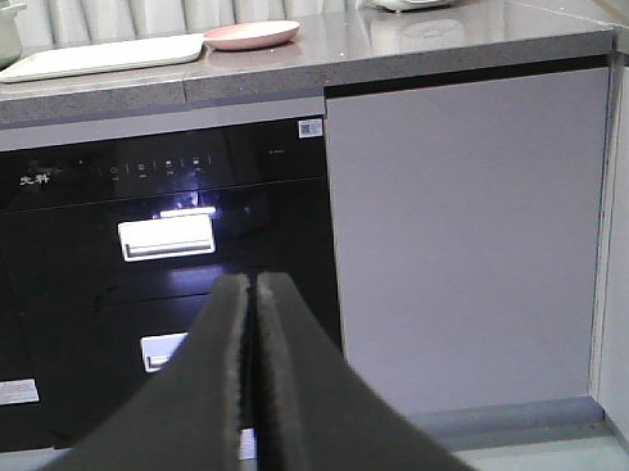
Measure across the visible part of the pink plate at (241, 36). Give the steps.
Physical size ~ 19.0 cm
Opposite edges: (206, 40), (298, 30)
Size in pixels = sqrt((298 - 206)**2 + (40 - 30)**2) = 93 px
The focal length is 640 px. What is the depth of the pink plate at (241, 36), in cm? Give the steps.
Depth = focal length * physical size / size in pixels = 640 * 19.0 / 93 = 130.8 cm
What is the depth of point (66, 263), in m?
1.17
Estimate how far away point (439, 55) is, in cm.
104.0
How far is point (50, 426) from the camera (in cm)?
127.6
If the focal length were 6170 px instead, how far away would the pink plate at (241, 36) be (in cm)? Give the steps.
Depth = focal length * physical size / size in pixels = 6170 * 19.0 / 93 = 1260.5 cm
